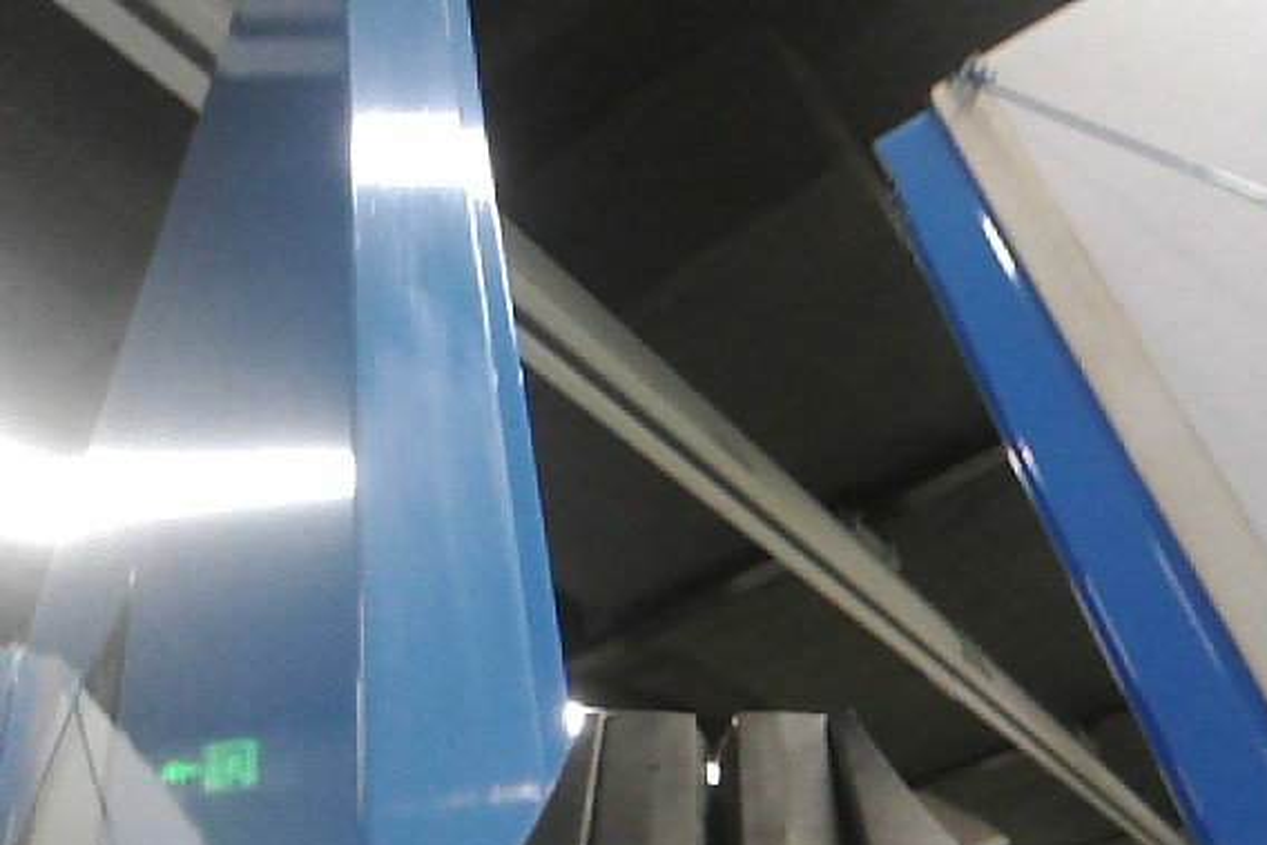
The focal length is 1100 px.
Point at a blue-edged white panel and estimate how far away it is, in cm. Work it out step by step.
Position in the image: (1094, 605)
Edge pixels: (1093, 630), (1198, 579)
Apparent span = sqrt((1198 - 1093)**2 + (630 - 579)**2) = 117 px
Physical span ~ 5.9 cm
Distance from the camera = focal length * physical span / apparent span = 1100 * 5.9 / 117 = 55.5 cm
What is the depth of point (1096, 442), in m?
0.581
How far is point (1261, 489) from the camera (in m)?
0.536
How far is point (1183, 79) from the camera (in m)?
0.654
